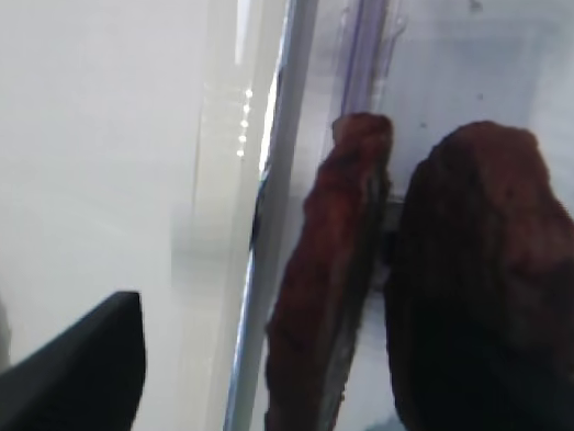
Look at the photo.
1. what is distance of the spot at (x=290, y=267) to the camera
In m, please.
Approximately 0.106 m.
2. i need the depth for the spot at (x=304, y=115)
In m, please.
0.184 m, roughly.
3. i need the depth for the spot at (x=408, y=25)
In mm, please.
The camera is 178 mm from the spot at (x=408, y=25).
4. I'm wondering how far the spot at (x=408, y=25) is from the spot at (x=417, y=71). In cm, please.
Close to 1.5 cm.
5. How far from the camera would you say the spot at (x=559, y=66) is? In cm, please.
Approximately 18.0 cm.
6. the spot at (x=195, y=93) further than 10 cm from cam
Yep
